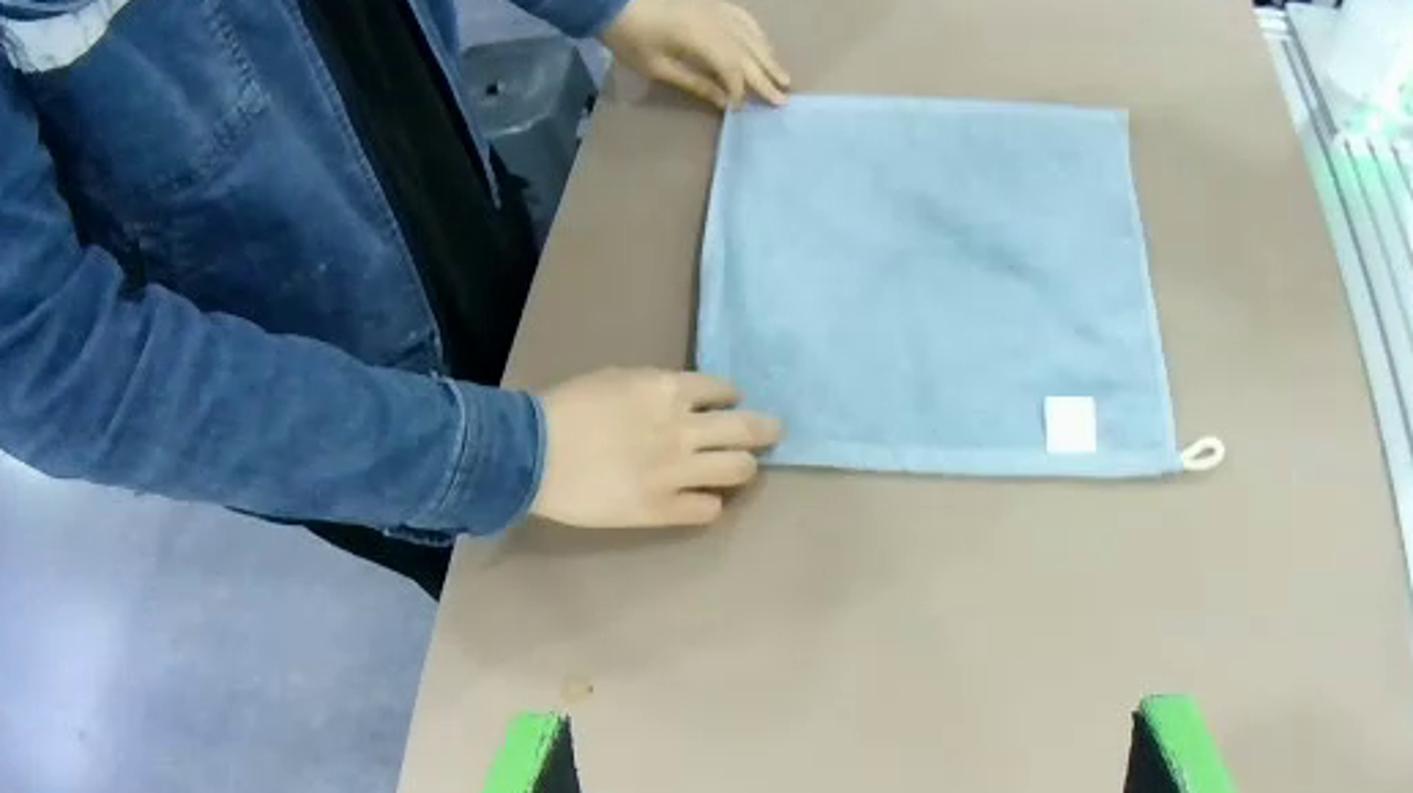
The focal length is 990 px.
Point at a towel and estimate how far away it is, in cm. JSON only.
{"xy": [925, 291], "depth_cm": 67.5}
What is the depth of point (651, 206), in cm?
73.4
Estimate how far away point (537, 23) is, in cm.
234.3
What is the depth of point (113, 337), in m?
0.35
